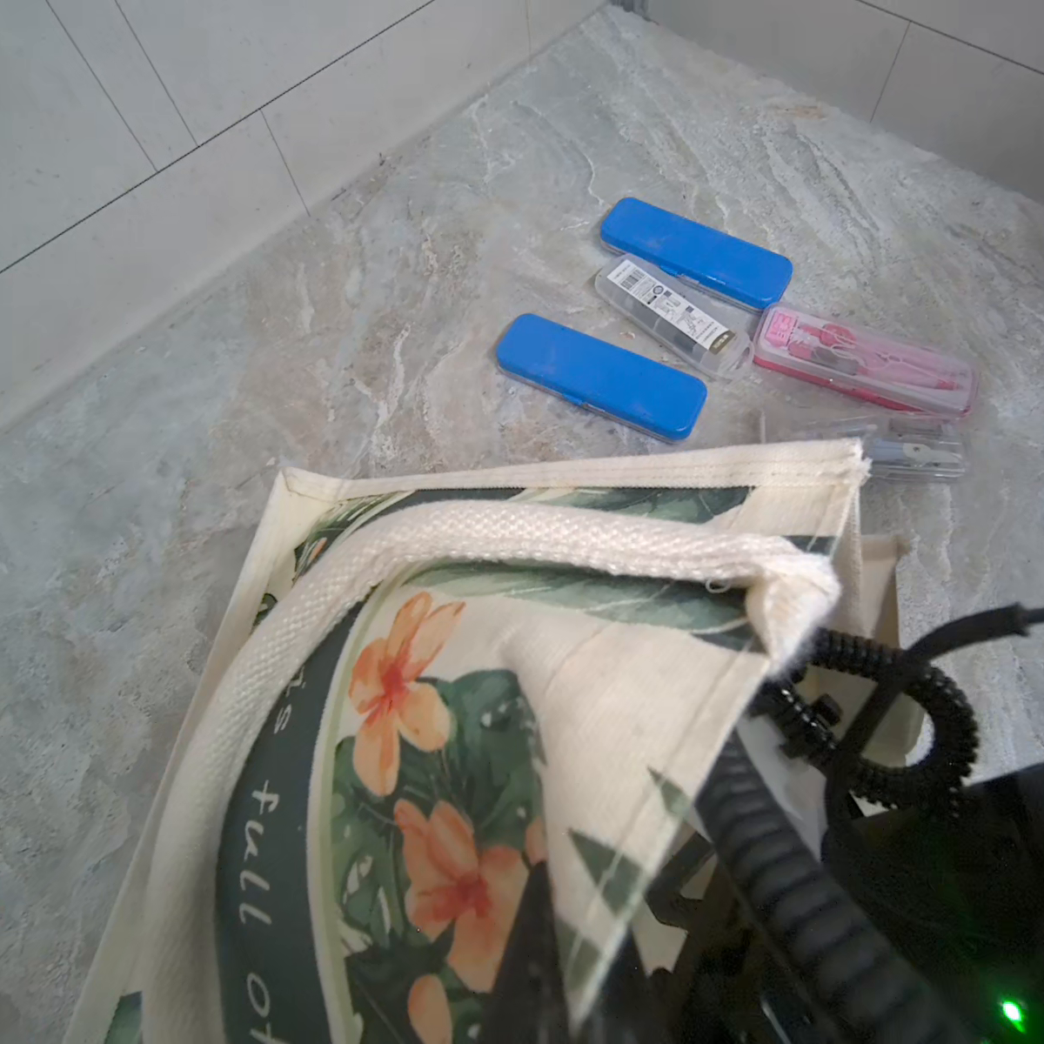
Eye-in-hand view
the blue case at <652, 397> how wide approx. 5.3cm
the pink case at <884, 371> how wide approx. 4.8cm
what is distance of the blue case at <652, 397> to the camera approx. 42.5cm
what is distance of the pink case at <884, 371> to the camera approx. 42.2cm
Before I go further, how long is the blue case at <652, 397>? approx. 16.1cm
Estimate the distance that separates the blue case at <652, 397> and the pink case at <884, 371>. approx. 16.9cm
